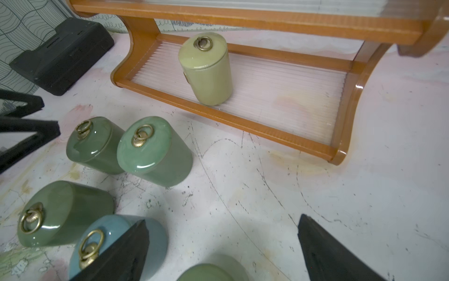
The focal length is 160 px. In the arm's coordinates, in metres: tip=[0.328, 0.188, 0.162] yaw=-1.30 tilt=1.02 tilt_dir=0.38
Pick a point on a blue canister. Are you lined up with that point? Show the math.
Blue canister: pixel (111, 224)
Going straight down, the gripper lands at: (241, 235)
Gap right in the image ≈ -0.134 m
Gap up in the image ≈ 0.006 m
Image right, in the arm's axes = (cos(yaw), sin(yaw)) = (cos(-1.30), sin(-1.30)) = (0.267, -0.964)
Image up, in the arm's axes = (-sin(yaw), cos(yaw)) = (0.964, 0.267)
Move = gap right × image right + gap up × image up = -0.134 × (0.267, -0.964) + 0.006 × (0.964, 0.267) = (-0.030, 0.131) m
New position = tip + move = (0.328, 0.188) + (-0.030, 0.131) = (0.298, 0.319) m
Length of the move = √((-0.030)² + 0.131²) = 0.134 m
Lined up (within 0.02 m)? 0.134 ≥ 0.02, so no
